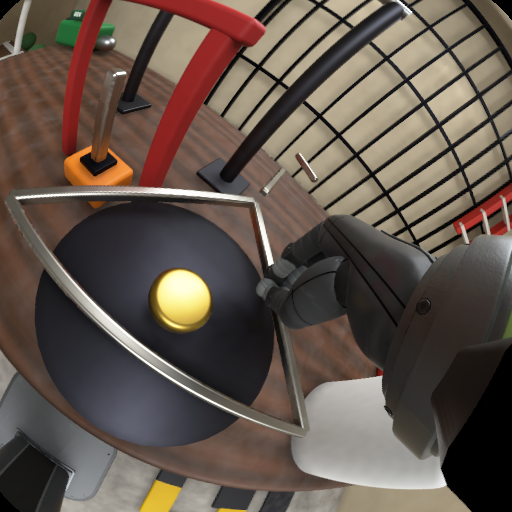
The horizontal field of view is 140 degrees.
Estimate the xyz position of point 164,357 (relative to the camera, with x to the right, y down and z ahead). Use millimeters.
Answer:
(-55, 61, 109)

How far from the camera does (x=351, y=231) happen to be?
8.3 centimetres

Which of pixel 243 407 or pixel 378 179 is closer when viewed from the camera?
pixel 243 407

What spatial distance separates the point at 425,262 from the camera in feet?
0.162

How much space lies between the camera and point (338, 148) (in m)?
1.414

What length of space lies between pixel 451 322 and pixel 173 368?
119 millimetres

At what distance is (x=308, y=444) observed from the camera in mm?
224

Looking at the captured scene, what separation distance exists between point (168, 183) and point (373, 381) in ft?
1.601

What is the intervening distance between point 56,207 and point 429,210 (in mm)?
2198

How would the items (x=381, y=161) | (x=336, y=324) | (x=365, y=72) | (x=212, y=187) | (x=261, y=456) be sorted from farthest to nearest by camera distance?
(x=381, y=161)
(x=365, y=72)
(x=336, y=324)
(x=212, y=187)
(x=261, y=456)

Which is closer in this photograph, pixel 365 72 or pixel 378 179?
pixel 365 72

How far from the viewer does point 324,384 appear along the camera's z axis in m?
0.334

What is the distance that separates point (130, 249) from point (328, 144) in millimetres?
1574

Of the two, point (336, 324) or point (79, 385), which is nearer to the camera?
point (79, 385)

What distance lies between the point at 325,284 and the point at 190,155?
44.6 cm

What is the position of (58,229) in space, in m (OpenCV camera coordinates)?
(-0.270, -0.036, 0.195)

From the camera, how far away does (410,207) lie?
1.455 metres

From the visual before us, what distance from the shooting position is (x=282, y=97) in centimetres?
27.6

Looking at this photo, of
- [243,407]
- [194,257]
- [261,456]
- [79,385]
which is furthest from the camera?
[261,456]

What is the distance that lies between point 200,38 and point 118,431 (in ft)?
7.246

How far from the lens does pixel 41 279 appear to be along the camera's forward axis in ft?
0.269

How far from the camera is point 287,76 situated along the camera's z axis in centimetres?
115.5

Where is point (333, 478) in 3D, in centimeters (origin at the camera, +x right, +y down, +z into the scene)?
(12.0, 34.6, 17.6)
